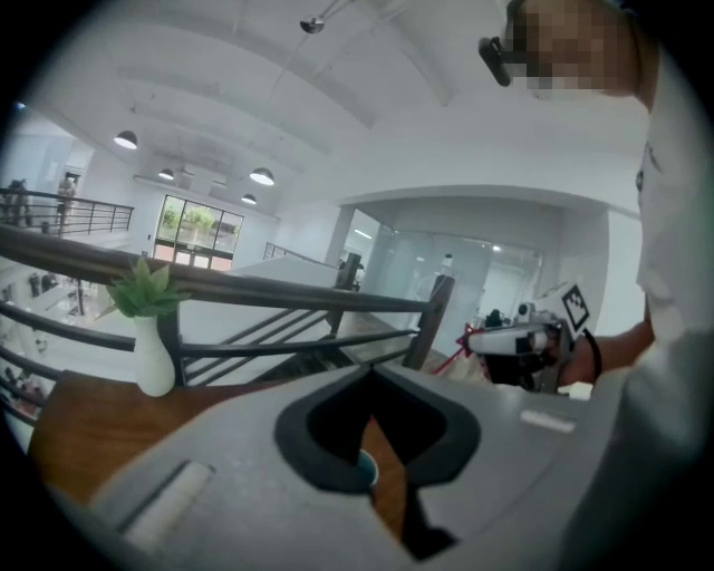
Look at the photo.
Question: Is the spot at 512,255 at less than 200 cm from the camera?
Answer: no

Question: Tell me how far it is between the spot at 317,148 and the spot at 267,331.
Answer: roughly 428 cm

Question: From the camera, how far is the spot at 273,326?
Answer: roughly 204 cm

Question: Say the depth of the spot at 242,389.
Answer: roughly 39 cm

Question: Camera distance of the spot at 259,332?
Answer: roughly 189 cm

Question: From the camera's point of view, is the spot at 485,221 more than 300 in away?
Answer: no

